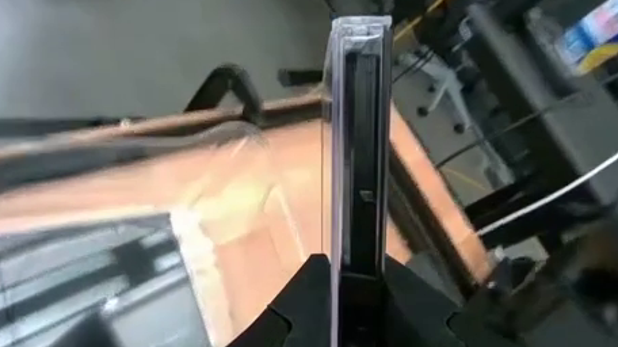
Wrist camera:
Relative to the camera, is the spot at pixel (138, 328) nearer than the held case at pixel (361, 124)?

no

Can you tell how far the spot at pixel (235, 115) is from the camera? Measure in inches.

about 18.7 in

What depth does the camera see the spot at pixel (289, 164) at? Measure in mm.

about 514 mm

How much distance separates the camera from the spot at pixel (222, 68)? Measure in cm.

about 48.3 cm

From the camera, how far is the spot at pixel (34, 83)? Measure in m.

about 1.305 m

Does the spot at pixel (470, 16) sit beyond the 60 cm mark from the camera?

yes

